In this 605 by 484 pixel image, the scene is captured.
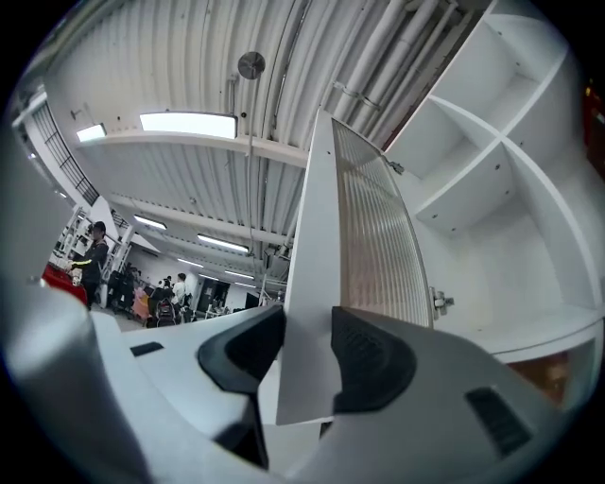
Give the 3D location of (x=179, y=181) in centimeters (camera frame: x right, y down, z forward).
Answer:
(-234.0, -105.5, 205.2)

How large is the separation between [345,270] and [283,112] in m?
1.69

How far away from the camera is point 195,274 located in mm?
3855

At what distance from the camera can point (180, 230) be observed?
328.4 centimetres

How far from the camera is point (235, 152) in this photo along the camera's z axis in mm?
1592

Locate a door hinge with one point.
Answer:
(437, 301)

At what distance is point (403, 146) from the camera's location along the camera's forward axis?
42.6 centimetres

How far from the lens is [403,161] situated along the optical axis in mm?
474

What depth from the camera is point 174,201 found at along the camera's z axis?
257.7 centimetres

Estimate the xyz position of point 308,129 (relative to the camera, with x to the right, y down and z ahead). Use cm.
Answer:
(3.9, -115.5, 129.4)

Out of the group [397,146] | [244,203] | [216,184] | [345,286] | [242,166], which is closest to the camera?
[345,286]

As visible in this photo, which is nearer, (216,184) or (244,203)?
(216,184)

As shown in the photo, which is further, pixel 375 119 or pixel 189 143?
pixel 189 143

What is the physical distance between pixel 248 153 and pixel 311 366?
1.72 metres

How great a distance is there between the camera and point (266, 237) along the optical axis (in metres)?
3.22

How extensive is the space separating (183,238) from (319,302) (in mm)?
5168

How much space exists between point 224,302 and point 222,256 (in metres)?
1.43

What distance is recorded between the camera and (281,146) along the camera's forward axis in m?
1.42
